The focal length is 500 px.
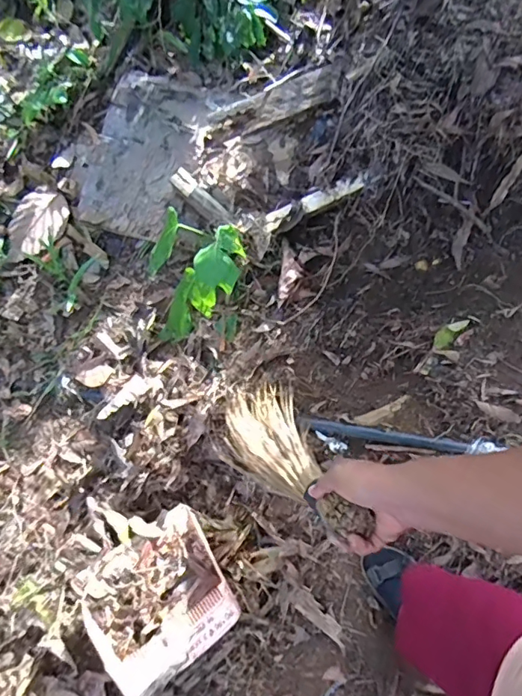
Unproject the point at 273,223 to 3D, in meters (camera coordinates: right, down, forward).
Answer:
(0.031, -0.312, 1.255)

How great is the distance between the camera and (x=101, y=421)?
1166mm

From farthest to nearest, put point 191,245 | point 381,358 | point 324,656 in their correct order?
point 191,245 → point 381,358 → point 324,656

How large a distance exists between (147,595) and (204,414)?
39.2 centimetres

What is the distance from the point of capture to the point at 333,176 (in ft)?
4.21

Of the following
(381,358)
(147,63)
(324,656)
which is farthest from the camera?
(147,63)

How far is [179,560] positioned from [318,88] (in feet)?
3.78

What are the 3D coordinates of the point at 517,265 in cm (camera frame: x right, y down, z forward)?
(64.4, -20.7, 125.7)

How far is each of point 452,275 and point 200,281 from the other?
63.4 centimetres

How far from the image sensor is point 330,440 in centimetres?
114.3

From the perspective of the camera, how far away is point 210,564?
39.95 inches

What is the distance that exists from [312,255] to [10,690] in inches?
45.87

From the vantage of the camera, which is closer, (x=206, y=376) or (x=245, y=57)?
(x=206, y=376)

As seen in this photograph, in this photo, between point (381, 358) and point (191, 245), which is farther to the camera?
point (191, 245)

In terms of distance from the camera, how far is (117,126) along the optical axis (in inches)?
57.51

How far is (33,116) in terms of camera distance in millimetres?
1481

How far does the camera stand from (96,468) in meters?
1.16

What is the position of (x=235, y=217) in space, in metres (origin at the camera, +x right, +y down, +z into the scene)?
(-0.066, -0.334, 1.281)

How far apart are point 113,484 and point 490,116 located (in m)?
1.20

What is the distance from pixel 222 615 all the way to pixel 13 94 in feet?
5.32

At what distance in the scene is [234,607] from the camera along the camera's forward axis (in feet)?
3.05

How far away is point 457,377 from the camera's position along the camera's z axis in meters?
1.13

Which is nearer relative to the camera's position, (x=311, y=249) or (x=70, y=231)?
(x=311, y=249)
